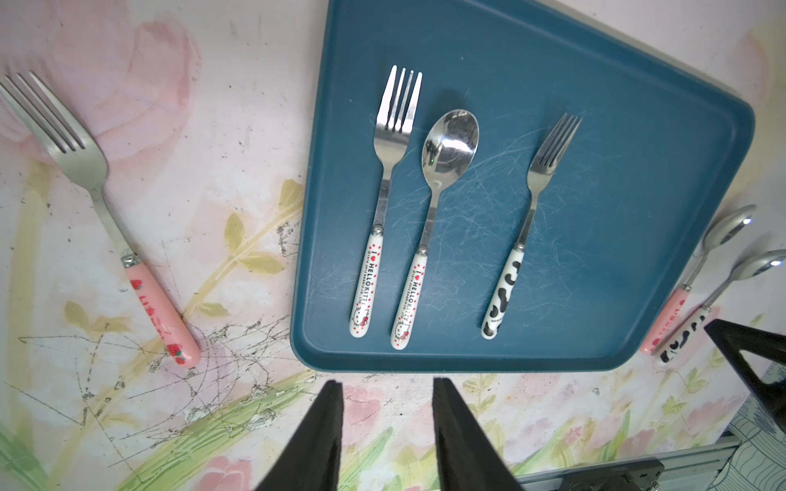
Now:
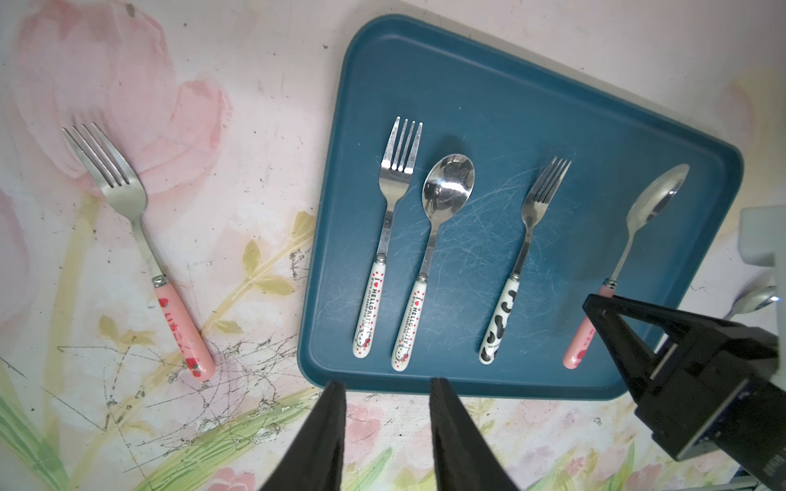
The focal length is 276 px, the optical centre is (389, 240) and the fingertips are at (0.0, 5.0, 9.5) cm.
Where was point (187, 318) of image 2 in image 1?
[165, 301]
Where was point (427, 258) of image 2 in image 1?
[427, 229]
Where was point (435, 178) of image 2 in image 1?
[438, 135]
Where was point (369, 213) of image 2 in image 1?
[363, 180]
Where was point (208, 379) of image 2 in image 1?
[194, 366]
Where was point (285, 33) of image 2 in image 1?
out of view
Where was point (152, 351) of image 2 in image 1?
[129, 339]
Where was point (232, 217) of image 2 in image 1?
[209, 186]
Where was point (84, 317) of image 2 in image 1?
[47, 304]
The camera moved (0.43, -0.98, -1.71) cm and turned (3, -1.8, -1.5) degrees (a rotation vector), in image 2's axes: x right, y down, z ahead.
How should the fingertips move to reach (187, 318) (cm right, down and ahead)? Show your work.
Same point in image 1: (165, 301)
Lens distortion: small
With the camera's turn undone = (165, 301) rotated by (-3, 1.8, 1.5) degrees = (175, 309)
Disparity in x = 175 - 187 = -12 px
Pixels from centre = 175 - 389 = -214 px
Depth = (focal length × move right - pixels from centre × move ahead) / disparity = (276 × 0.43 - (-214) × (-1.71)) / (-12) = (118.68 - 365.94) / (-12) = -247.26 / (-12) = 20.6 cm
Right of the camera ≈ -15.1 cm
Down from the camera ≈ 5.5 cm
From the fingertips = (right, down, depth) - fingertips = (-15.1, 5.5, 20.6) - (0.0, 5.0, 9.5) = (-15.1, 0.5, 11.1) cm
Between the fingers? no
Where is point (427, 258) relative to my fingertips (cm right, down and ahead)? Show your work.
Same point in image 1: (427, 229)
Lens distortion: small, but non-square pixels can throw off triangulation
Depth by eye ≈ 22.2 cm
Right of the camera = (x - centre x) × depth / focal length = (427 - 389) × 22.2 / 276 = 3.1 cm
Down from the camera = (y - centre y) × depth / focal length = (258 - 240) × 22.2 / 276 = 1.4 cm
From the fingertips = (right, down, depth) - fingertips = (3.1, 1.4, 22.2) - (0.0, 5.0, 9.5) = (3.1, -3.6, 12.7) cm
Between the fingers? no
